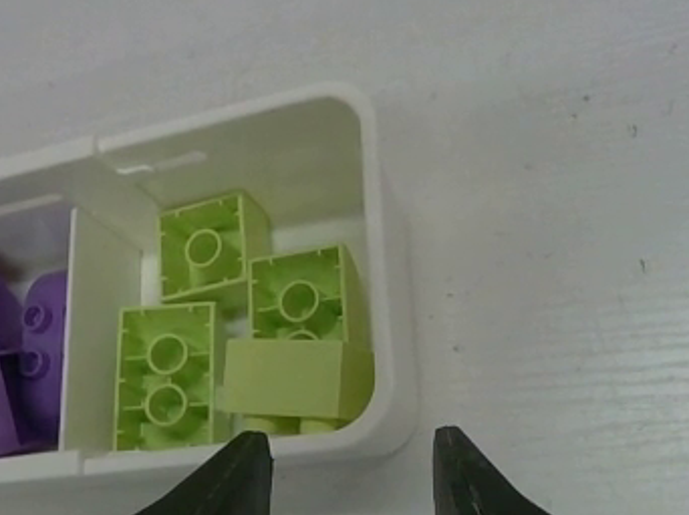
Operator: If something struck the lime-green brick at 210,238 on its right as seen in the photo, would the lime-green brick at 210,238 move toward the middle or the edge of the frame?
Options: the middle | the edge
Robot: the edge
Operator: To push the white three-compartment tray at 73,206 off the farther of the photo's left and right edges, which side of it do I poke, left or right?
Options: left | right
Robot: left
